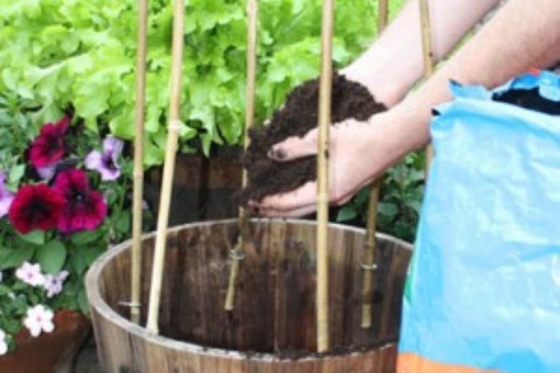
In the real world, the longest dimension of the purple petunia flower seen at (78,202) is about 0.08 m.
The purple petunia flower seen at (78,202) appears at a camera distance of 1.93 m.
